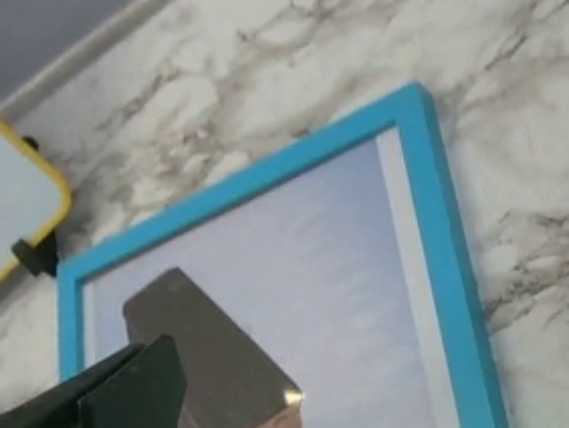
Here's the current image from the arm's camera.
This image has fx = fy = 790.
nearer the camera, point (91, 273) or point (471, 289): point (471, 289)
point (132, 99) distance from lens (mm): 707
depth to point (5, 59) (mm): 790
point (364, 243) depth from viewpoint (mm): 493
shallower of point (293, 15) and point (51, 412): point (51, 412)
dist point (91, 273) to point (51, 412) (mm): 539
